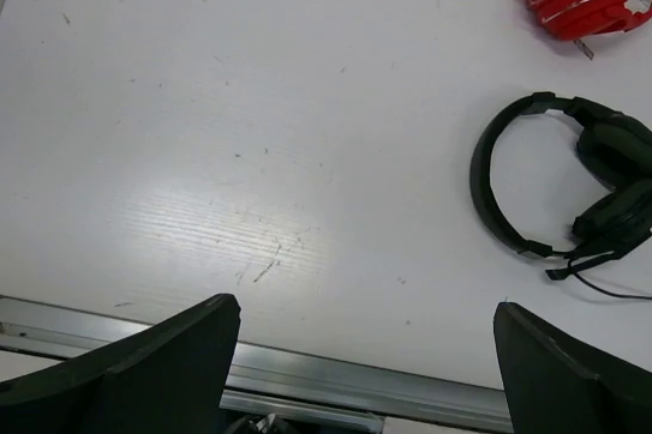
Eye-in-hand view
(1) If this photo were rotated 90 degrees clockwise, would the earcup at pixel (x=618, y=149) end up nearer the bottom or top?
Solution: bottom
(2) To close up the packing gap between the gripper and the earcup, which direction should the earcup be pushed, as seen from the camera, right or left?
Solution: left
